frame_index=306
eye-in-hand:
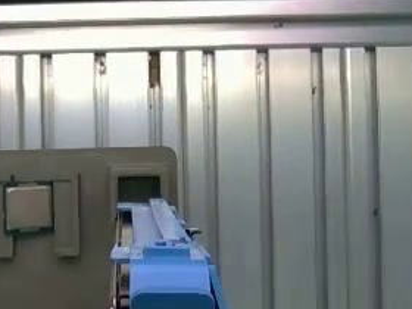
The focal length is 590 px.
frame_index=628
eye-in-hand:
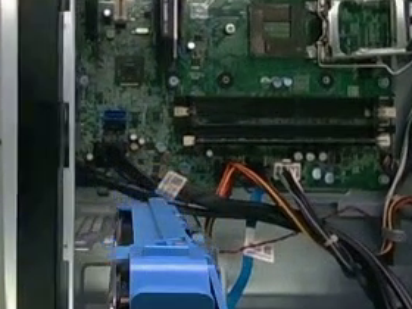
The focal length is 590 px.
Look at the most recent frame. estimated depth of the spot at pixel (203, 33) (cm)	43
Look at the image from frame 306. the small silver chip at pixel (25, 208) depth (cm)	40
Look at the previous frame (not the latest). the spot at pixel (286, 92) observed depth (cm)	44
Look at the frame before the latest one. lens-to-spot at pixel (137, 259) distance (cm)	14
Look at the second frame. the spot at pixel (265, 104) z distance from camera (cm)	44
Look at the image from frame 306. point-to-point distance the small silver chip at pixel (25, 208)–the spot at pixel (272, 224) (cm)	18
